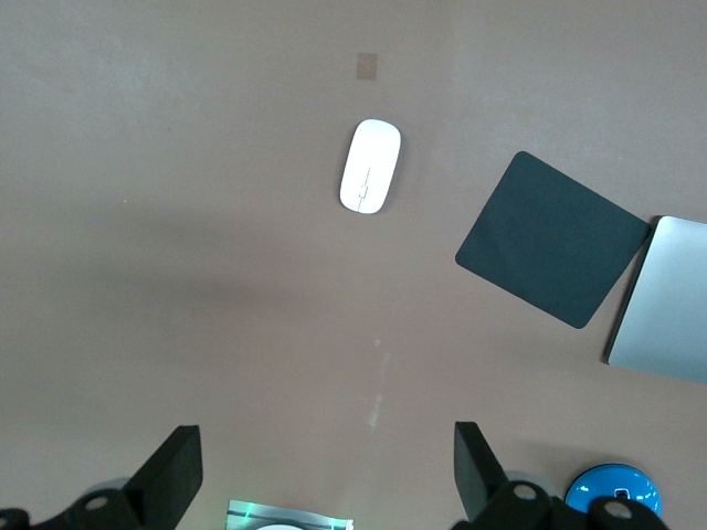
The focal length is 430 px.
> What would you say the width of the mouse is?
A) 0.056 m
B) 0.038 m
A)
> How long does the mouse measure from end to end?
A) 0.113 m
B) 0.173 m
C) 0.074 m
A)
